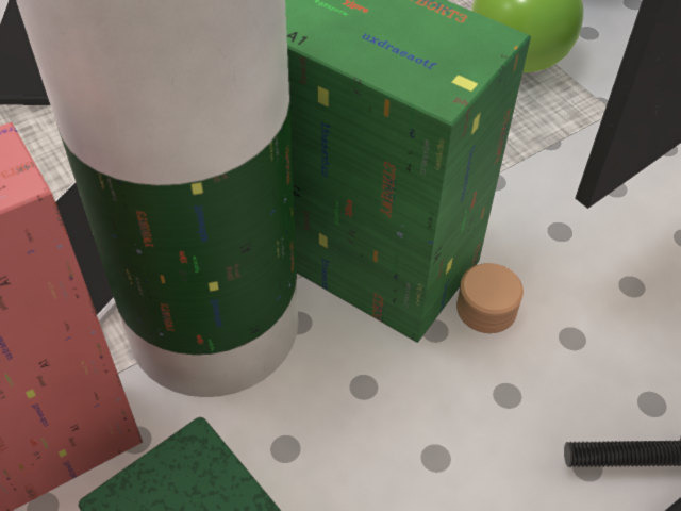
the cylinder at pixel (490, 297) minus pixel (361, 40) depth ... 9 cm
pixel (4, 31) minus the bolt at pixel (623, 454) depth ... 18 cm
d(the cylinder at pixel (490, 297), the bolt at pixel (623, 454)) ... 10 cm
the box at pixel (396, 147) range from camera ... 36 cm
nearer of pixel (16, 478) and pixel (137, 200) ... Pixel (137, 200)
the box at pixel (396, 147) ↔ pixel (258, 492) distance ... 15 cm
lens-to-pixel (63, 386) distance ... 36 cm
